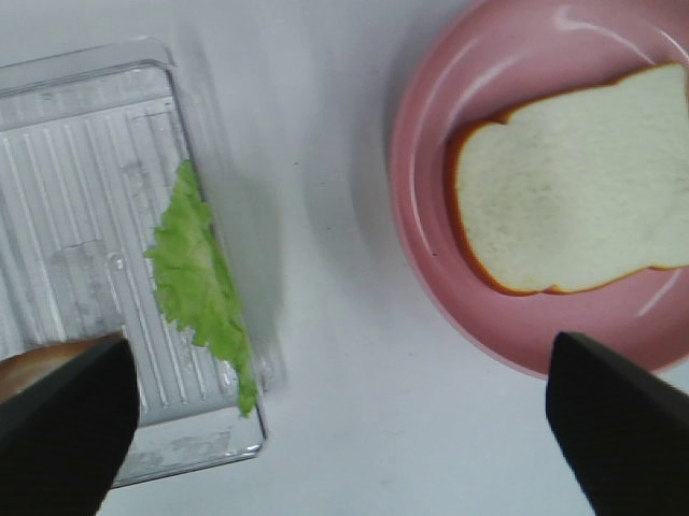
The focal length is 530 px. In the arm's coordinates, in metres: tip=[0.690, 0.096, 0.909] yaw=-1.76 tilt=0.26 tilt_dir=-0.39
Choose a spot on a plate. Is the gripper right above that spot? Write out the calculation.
Plate: at (510, 53)
Going straight down, the gripper lands at: (319, 256)
Offset right in the picture ≈ 0.100 m
Offset up in the picture ≈ 0.112 m
Picture right, in the arm's axes = (cos(yaw), sin(yaw)) = (cos(-1.76), sin(-1.76)) = (-0.188, -0.982)
Picture up, in the arm's axes = (-sin(yaw), cos(yaw)) = (0.982, -0.188)
Move = offset right * picture right + offset up * picture up = 0.100 * (-0.188, -0.982) + 0.112 * (0.982, -0.188) = (0.091, -0.119) m
Target = tip + move = (0.690, 0.096) + (0.091, -0.119) = (0.781, -0.023) m
Distance to move = sqrt(0.091^2 + (-0.119)^2) = 0.150 m
Lined up (within 0.02 m)? 0.150 >= 0.02, so no
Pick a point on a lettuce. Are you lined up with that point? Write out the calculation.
Lettuce: at (197, 296)
Going straight down, the gripper lands at: (319, 256)
Offset right in the picture ≈ -0.064 m
Offset up in the picture ≈ -0.019 m
Picture right, in the arm's axes = (cos(yaw), sin(yaw)) = (cos(-1.76), sin(-1.76)) = (-0.188, -0.982)
Picture up, in the arm's axes = (-sin(yaw), cos(yaw)) = (0.982, -0.188)
Move = offset right * picture right + offset up * picture up = -0.064 * (-0.188, -0.982) + (-0.019) * (0.982, -0.188) = (-0.007, 0.066) m
Target = tip + move = (0.690, 0.096) + (-0.007, 0.066) = (0.683, 0.162) m
Distance to move = sqrt((-0.007)^2 + 0.066^2) = 0.066 m
Lined up (within 0.02 m)? 0.066 >= 0.02, so no
